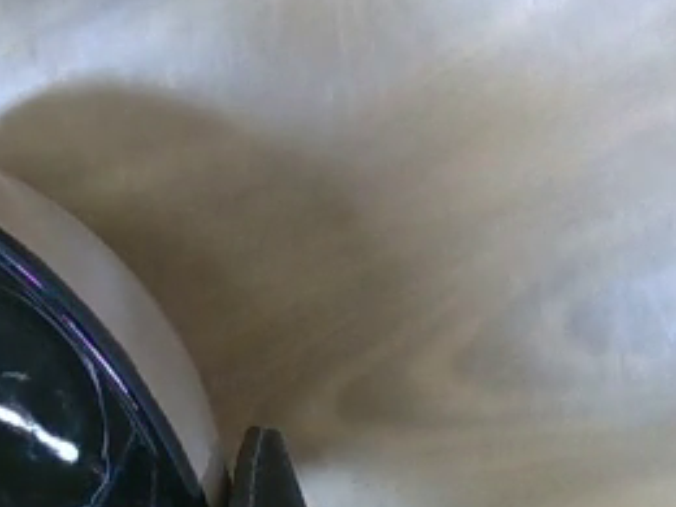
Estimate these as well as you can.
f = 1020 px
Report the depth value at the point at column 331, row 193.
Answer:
Maybe 18 centimetres.
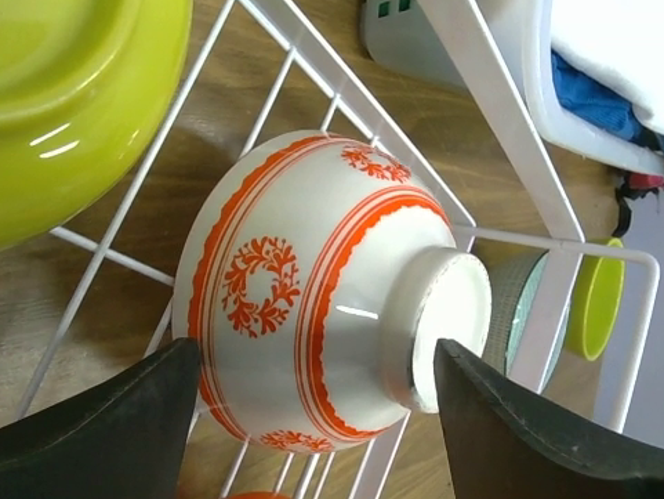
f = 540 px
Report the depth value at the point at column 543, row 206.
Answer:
Maybe 21 centimetres.
